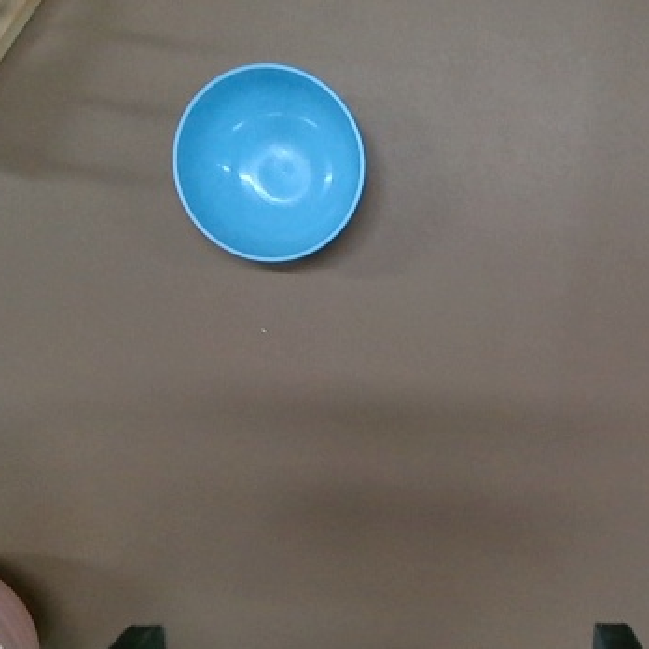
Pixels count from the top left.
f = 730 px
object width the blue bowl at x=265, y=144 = 13.4 centimetres
